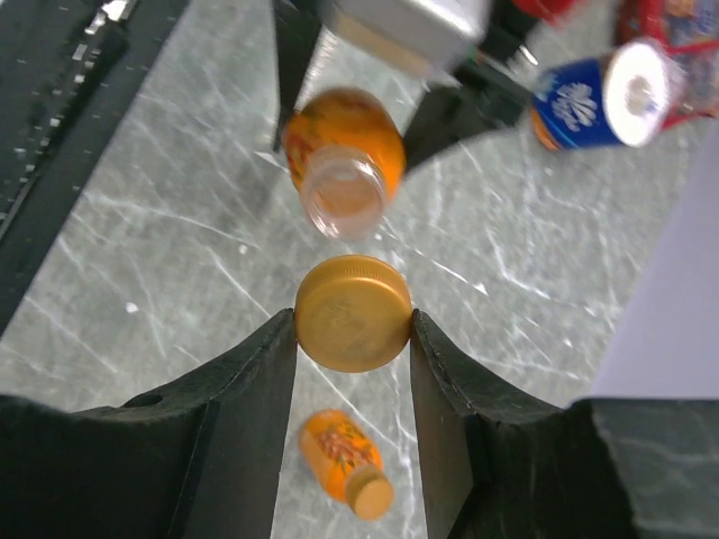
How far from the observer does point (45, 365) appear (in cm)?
35.7

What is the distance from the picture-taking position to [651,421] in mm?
33

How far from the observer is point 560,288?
0.615 meters

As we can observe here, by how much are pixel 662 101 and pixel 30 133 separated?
0.599 metres

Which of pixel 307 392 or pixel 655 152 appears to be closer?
pixel 307 392

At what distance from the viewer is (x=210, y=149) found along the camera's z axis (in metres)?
0.386

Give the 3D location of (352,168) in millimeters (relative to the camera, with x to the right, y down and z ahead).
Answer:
(-7, -42, 192)

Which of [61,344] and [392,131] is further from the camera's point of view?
[61,344]

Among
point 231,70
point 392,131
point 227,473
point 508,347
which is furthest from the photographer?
point 508,347

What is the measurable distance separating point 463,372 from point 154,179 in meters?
0.355

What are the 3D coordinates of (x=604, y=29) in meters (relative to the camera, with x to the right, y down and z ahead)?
(0.310, -0.310, 0.571)

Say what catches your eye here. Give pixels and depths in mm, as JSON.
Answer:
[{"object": "orange cap", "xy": [354, 311], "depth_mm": 139}]

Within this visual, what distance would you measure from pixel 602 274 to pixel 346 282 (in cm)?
62.8

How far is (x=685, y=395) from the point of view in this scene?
0.588 meters

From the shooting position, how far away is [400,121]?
0.463m

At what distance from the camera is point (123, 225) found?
36.5cm

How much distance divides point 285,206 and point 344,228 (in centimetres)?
23.4

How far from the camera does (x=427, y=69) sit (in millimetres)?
128
